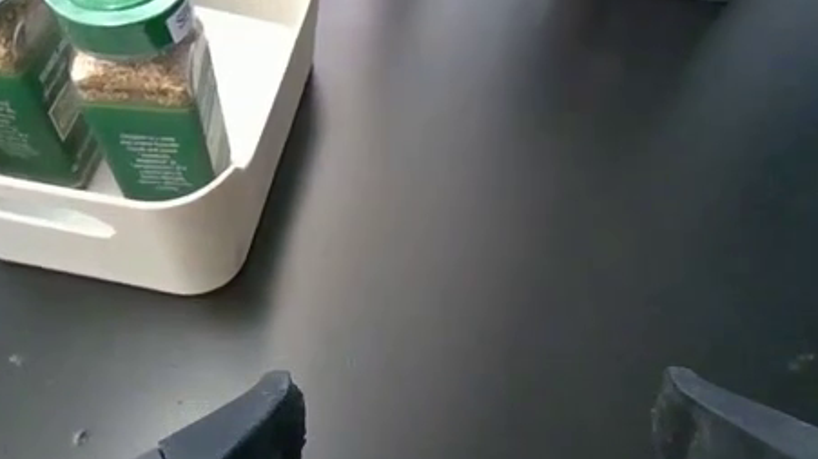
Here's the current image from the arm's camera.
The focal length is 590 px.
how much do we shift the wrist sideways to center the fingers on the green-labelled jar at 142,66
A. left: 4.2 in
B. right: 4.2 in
A
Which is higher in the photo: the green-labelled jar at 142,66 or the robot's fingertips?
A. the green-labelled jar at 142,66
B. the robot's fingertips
A
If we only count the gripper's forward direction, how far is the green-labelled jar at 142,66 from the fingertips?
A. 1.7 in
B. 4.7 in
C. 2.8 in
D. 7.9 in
B
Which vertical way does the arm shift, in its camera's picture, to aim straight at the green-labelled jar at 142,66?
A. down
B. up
B
